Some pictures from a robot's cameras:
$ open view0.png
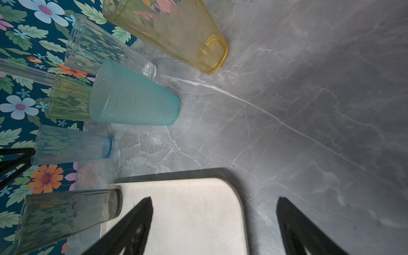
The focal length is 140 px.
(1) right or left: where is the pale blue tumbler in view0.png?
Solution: left
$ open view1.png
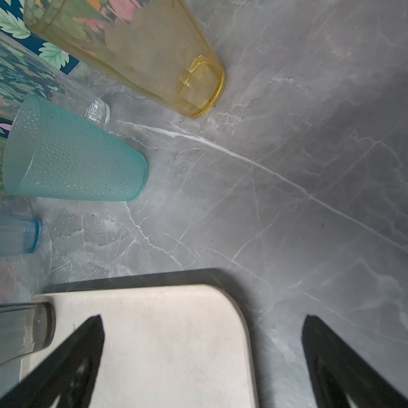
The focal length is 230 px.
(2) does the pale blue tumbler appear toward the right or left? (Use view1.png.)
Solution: left
